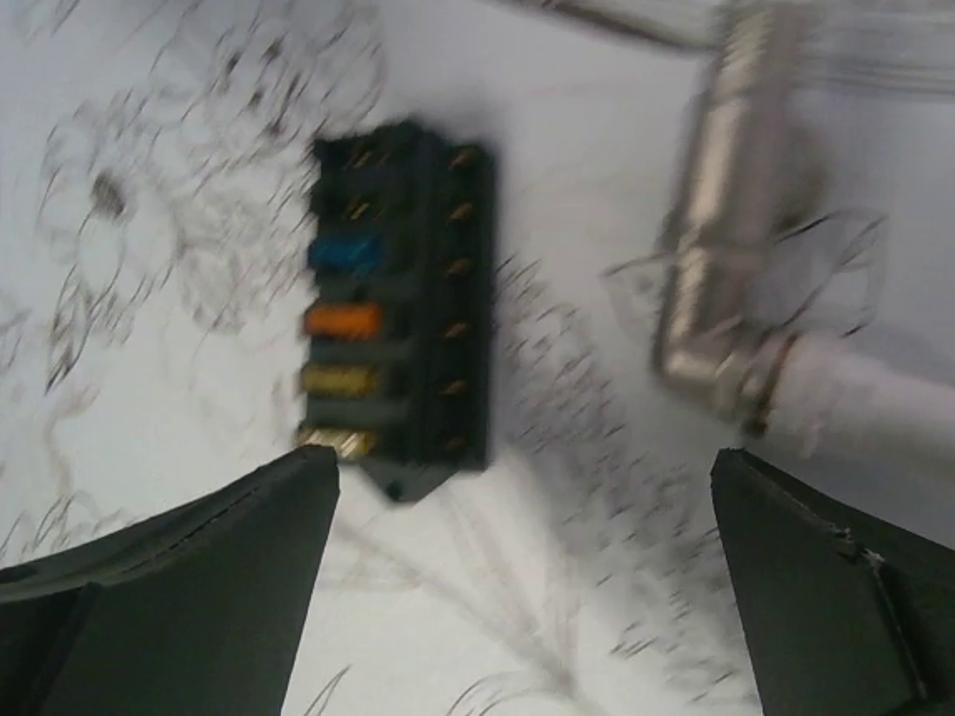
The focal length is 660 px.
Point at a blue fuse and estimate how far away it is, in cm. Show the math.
Pixel: (348, 255)
Edges: (310, 255), (380, 255)
Span in the image = 380 - 310 = 70 px
True span: about 1.9 cm
Depth = focal length * true span / span in the image = 660 * 1.9 / 70 = 17.9 cm
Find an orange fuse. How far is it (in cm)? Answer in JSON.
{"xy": [355, 322], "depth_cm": 16.2}
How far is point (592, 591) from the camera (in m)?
0.171
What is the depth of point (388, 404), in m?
0.162
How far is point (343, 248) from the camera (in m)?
0.167
